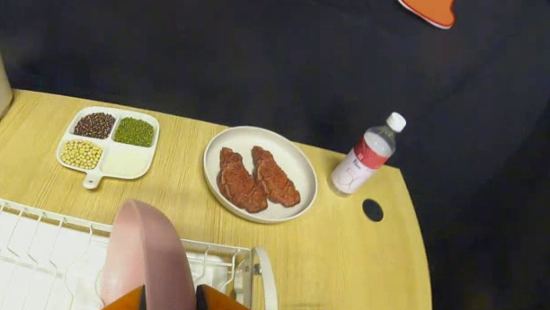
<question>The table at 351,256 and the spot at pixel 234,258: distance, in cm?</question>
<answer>Estimated: 21.1 cm.</answer>
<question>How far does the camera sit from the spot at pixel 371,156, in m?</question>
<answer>Its depth is about 0.461 m.</answer>
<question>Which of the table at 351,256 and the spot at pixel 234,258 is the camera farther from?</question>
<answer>The table at 351,256 is more distant.</answer>
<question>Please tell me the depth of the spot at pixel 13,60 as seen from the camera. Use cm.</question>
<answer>That's 44.0 cm.</answer>
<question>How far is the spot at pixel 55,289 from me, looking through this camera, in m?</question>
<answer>0.219 m or so.</answer>
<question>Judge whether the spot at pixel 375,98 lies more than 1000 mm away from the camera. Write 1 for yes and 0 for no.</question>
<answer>0</answer>
